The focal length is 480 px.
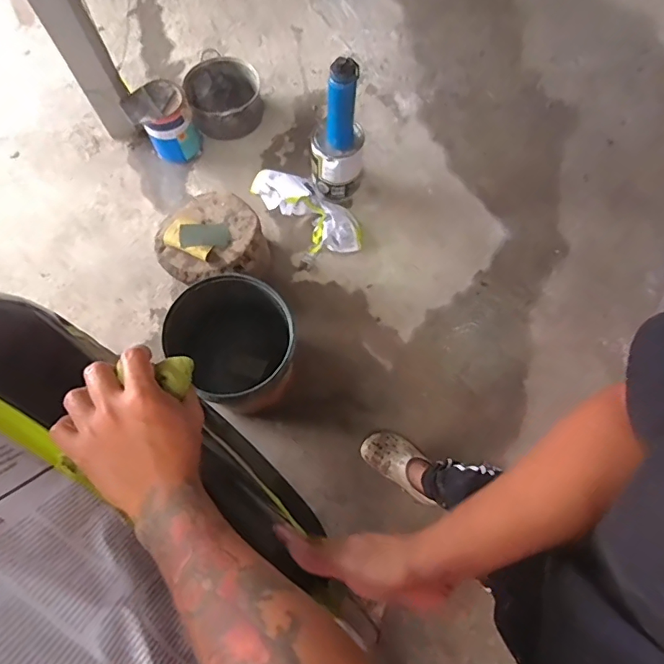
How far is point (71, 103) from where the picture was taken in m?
1.789

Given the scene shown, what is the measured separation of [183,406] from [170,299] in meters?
1.138

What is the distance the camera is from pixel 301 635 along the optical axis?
0.272 metres

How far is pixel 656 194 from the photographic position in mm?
1581

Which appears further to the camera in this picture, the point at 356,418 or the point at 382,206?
the point at 382,206

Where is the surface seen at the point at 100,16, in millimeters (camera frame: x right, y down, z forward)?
(-969, -1322, 1997)

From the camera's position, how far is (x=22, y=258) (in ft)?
4.892

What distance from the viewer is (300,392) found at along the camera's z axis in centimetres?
129.7

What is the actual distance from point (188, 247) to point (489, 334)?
35.86 inches

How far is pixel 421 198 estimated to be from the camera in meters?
1.618

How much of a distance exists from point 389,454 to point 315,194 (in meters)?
0.834

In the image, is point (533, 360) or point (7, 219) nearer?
point (533, 360)

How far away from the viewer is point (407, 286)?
149.5 cm

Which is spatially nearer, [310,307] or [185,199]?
[310,307]

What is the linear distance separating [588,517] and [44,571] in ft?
1.253

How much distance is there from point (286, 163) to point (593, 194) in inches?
41.16

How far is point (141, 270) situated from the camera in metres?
1.485

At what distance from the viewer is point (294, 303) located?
142.3 cm

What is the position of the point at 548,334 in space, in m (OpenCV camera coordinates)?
(0.655, 0.007, 1.446)

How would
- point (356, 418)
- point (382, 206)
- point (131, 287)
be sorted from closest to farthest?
point (356, 418) < point (131, 287) < point (382, 206)

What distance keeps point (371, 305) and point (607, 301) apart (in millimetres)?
734

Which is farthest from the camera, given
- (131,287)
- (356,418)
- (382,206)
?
(382,206)

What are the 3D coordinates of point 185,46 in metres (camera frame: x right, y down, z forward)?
(-0.586, -1.144, 1.910)
